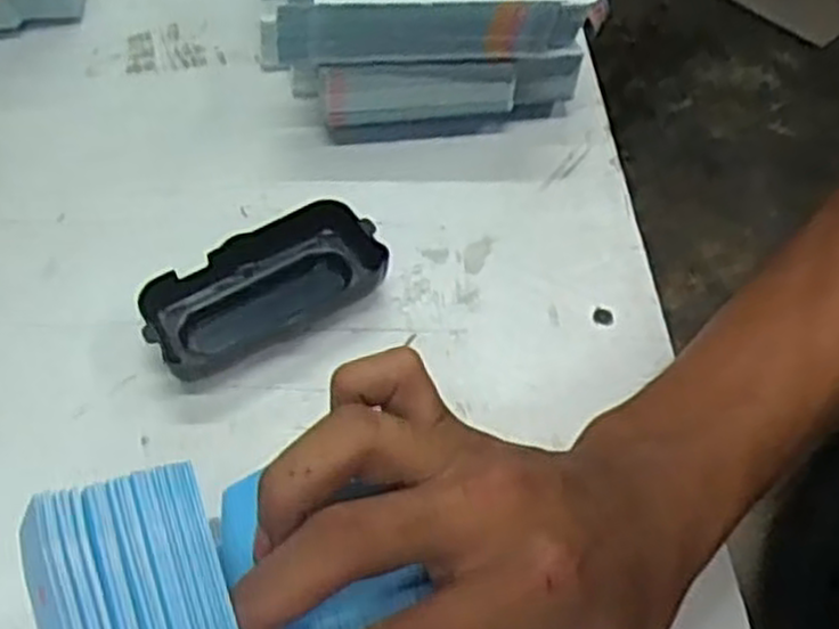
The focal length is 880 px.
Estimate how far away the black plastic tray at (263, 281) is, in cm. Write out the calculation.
Opposite edges: (146, 342), (376, 227)
Actual size ≈ 11.7 cm
Apparent size = sqrt((376 - 146)^2 + (342 - 227)^2) = 257 px
Distance from the camera = focal length * actual size / apparent size = 880 * 11.7 / 257 = 40.1 cm
